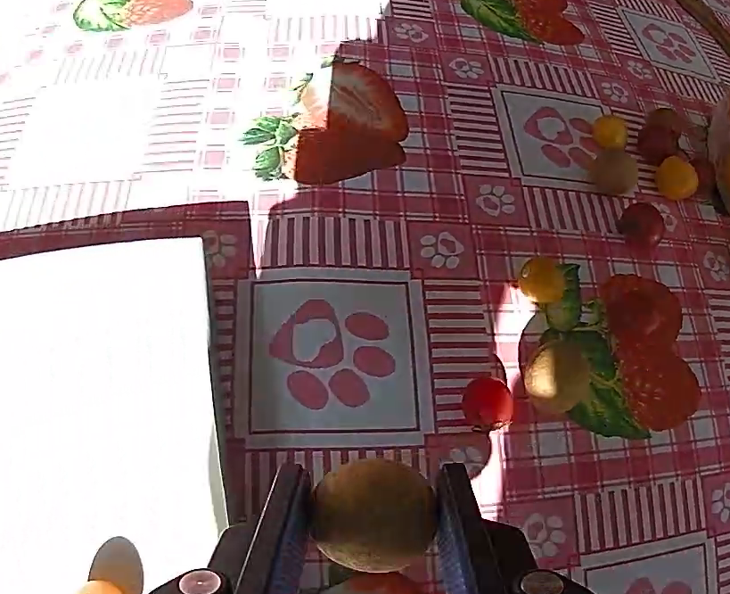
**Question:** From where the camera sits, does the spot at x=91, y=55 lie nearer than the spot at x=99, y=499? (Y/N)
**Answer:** N

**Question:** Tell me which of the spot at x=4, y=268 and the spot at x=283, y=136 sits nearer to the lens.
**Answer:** spot at x=4, y=268

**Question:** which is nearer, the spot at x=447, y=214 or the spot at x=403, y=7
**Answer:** spot at x=447, y=214

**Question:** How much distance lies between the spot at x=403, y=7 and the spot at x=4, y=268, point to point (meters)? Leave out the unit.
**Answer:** 0.267

